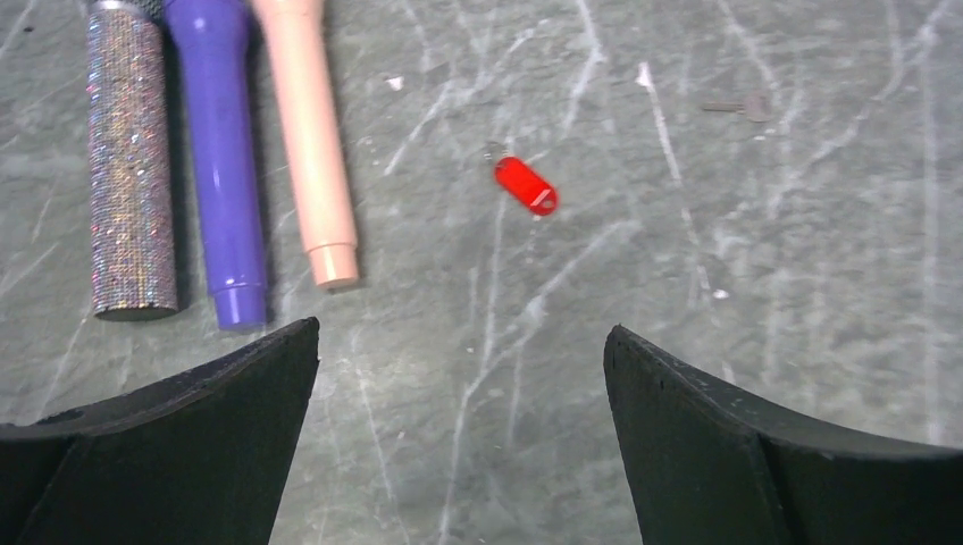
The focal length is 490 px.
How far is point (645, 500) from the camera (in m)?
0.11
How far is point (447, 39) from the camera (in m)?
0.35
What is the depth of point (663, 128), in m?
0.34
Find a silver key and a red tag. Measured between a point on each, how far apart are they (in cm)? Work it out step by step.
Silver key: at (753, 107), depth ≈ 35.1 cm
Red tag: at (516, 176), depth ≈ 32.2 cm
Gap across the image ≈ 18.3 cm
Depth gap = 35.1 - 32.2 = 2.9 cm
Total distance = √(gap across the image² + depth gap²) = √(18.3² + 2.9²) = 18.5 cm
